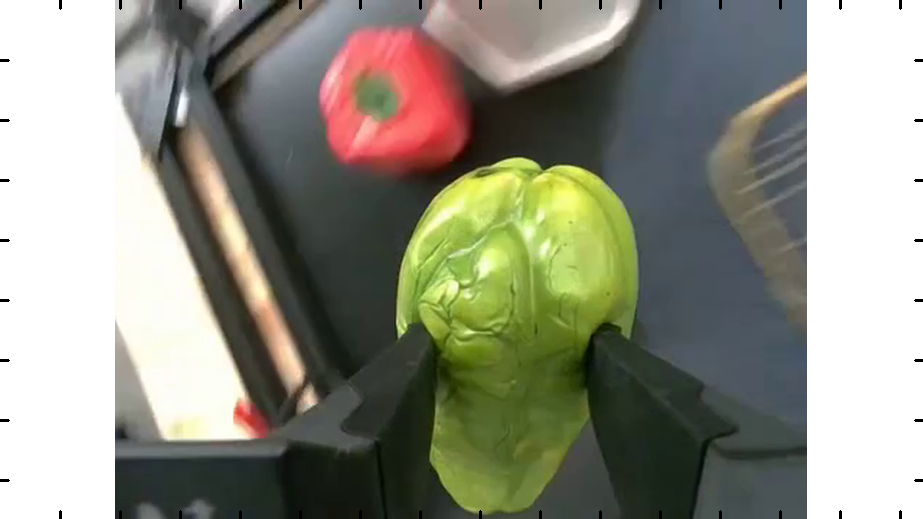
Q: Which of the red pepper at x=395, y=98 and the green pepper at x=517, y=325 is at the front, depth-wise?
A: The green pepper
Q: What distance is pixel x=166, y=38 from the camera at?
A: 13.9 inches
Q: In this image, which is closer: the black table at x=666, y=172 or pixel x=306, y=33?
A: The black table at x=666, y=172
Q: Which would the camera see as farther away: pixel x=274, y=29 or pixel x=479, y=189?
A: Pixel x=274, y=29
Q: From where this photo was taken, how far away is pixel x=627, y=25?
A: 10.3 inches
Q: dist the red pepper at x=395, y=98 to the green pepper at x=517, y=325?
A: 7.4 inches
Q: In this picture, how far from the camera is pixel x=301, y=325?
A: 12.8 inches
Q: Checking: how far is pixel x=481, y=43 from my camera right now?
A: 9.9 inches
